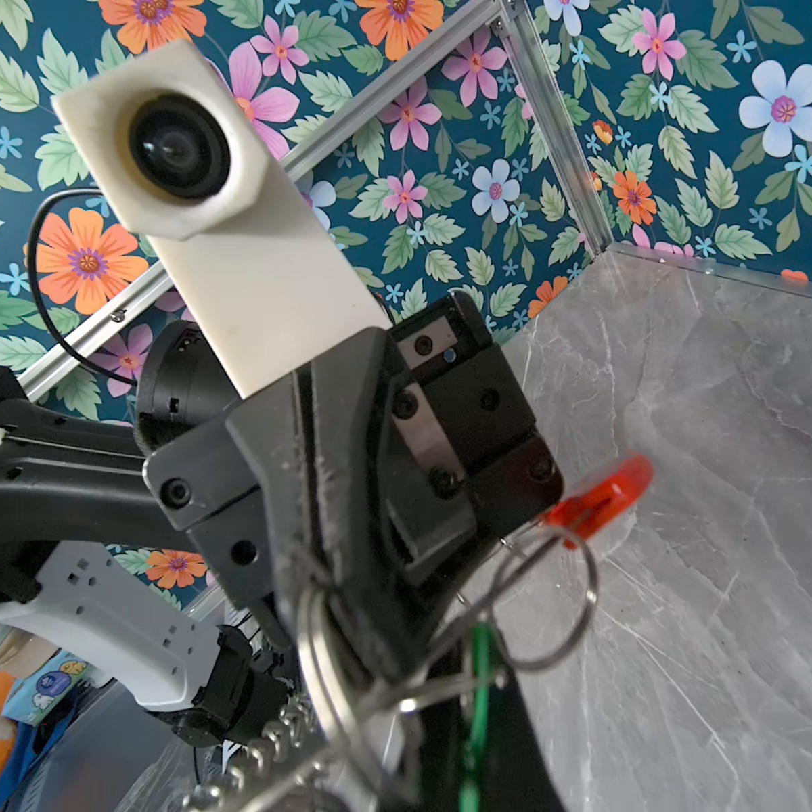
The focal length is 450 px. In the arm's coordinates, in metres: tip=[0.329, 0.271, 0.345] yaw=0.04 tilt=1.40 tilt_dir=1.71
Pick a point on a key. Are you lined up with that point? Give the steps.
Key: at (479, 676)
Going straight down, the gripper lands at: (460, 654)
Offset right in the image ~ 0.010 m
Offset up in the image ~ -0.010 m
Image right, in the arm's axes = (cos(yaw), sin(yaw)) = (cos(0.04), sin(0.04)) = (0.999, 0.040)
Image up, in the arm's axes = (-sin(yaw), cos(yaw)) = (-0.040, 0.999)
Move = offset right * image right + offset up * image up = 0.010 * (0.999, 0.040) + (-0.010) * (-0.040, 0.999) = (0.010, -0.010) m
Goal = tip + move = (0.329, 0.271) + (0.010, -0.010) = (0.339, 0.261) m
Length of the move = sqrt(0.010**2 + (-0.010)**2) = 0.014 m
Lined up (within 0.02 m)? 0.014 < 0.02, so yes
